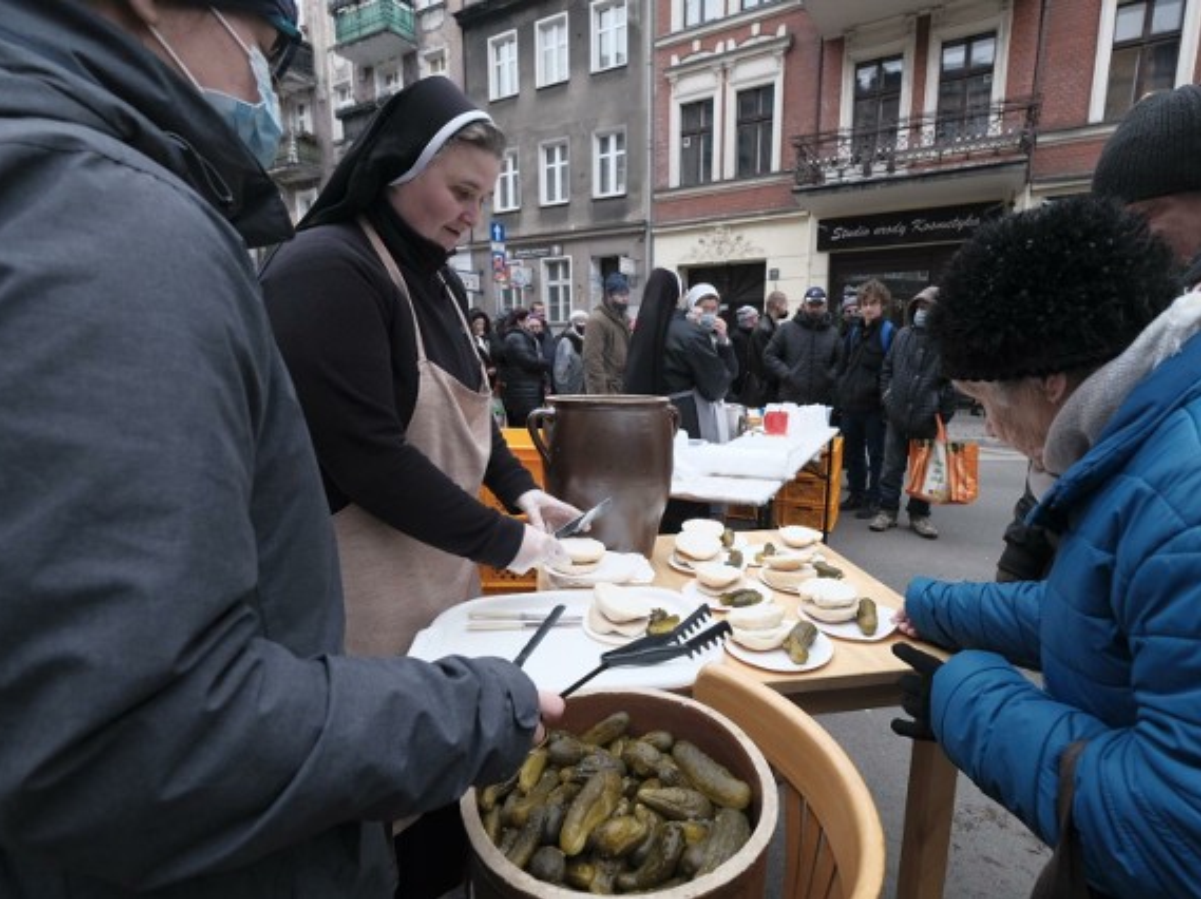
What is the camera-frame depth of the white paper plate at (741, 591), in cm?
168.3
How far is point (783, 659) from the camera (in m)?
1.35
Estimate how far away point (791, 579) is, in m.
1.76
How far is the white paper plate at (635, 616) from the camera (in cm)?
147.0
